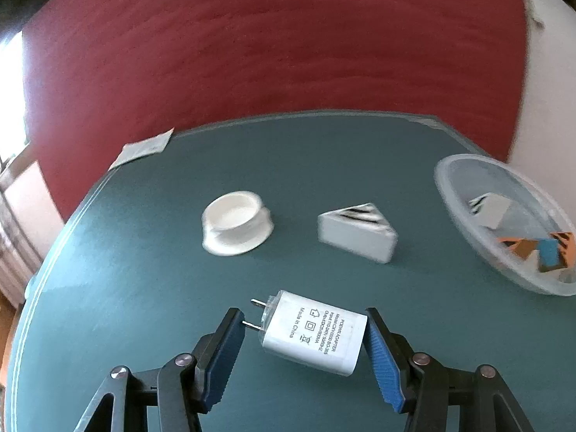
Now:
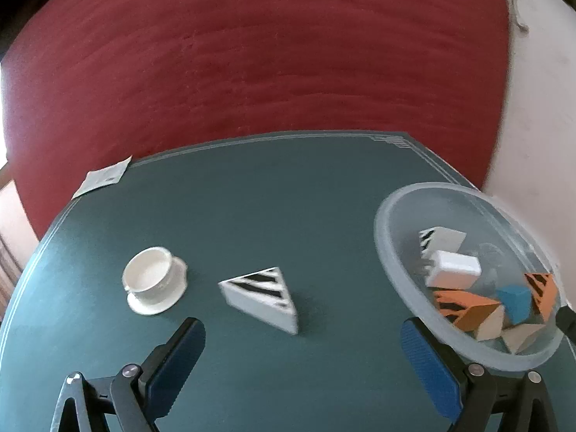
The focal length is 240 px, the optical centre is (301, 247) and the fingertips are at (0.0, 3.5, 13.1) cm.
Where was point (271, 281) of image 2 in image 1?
[368, 213]
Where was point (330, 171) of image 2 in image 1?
[381, 143]
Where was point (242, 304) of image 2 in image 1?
[337, 236]
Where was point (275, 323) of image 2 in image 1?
[367, 252]
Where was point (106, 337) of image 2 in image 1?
[178, 282]
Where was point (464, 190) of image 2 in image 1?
[497, 164]
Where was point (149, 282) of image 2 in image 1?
[236, 221]
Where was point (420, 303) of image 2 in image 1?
[487, 236]
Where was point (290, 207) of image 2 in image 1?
[354, 168]
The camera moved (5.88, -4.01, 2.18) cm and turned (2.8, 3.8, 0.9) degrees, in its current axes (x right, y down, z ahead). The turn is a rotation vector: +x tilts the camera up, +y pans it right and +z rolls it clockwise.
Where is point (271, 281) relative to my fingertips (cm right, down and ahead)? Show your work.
Same point in image 1: (368, 213)
Lens distortion: small
Corrected for the turn = (368, 213) rotated by (-2.8, -3.8, -0.9) degrees = (350, 224)
Shift in x = 350 - 271 = 79 px
Pixels from centre = 350 - 301 = 49 px
Depth = (focal length * move right - pixels from centre * move ahead) / shift = (240 * 5.88 - 49 * 2.18) / 79 = (1411.2 - 106.82) / 79 = 1304.38 / 79 = 16.5 cm
Right of the camera = (x - centre x) * depth / focal length = (271 - 301) * 16.5 / 240 = -2.1 cm
Down from the camera = (y - centre y) * depth / focal length = (281 - 247) * 16.5 / 240 = 2.3 cm
Offset = (right, down, depth) - fingertips = (-2.1, 2.3, 16.5) - (0.0, 3.5, 13.1) = (-2.1, -1.2, 3.4) cm
Between the fingers? no
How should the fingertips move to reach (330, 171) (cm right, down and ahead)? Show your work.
Same point in image 1: (381, 143)
Lens distortion: too large to triangulate
Estimated depth ~ 32.8 cm
Right of the camera ~ 4.1 cm
Down from the camera ~ -10.9 cm
Offset = (right, down, depth) - fingertips = (4.1, -10.9, 32.8) - (0.0, 3.5, 13.1) = (4.1, -14.4, 19.7) cm
Between the fingers? no
